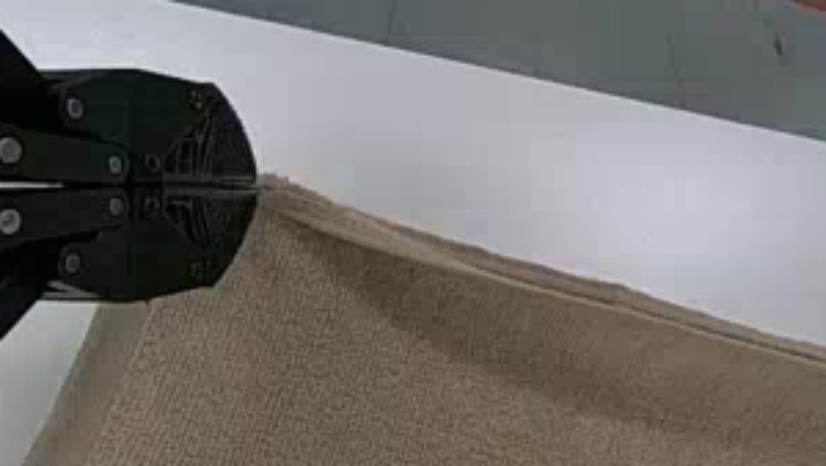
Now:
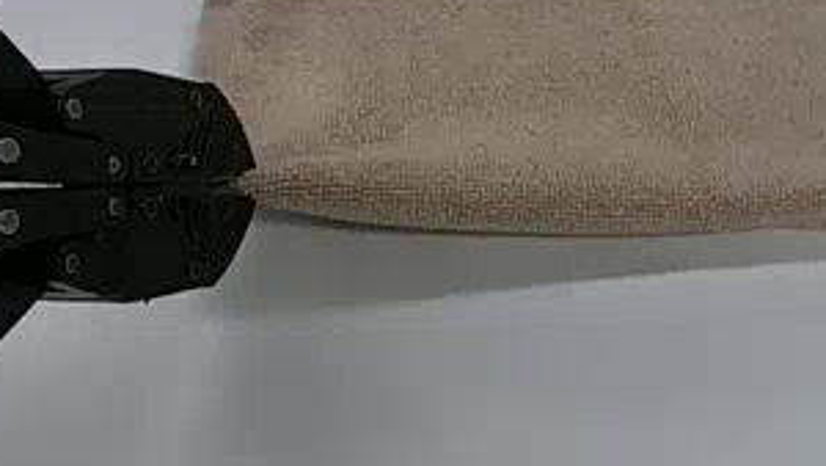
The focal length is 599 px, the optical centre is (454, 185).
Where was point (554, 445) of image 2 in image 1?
out of view
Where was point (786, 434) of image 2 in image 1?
out of view
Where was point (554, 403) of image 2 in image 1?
out of view
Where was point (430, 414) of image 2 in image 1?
out of view
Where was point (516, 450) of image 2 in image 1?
out of view
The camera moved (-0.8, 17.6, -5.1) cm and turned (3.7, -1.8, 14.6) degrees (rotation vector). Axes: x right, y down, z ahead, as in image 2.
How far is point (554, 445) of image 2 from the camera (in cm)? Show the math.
In image 1: out of view, so can't triangulate
Depth by eye ≈ 22.8 cm
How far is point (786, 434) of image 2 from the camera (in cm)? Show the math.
In image 1: out of view, so can't triangulate
Depth by eye ≈ 23.3 cm
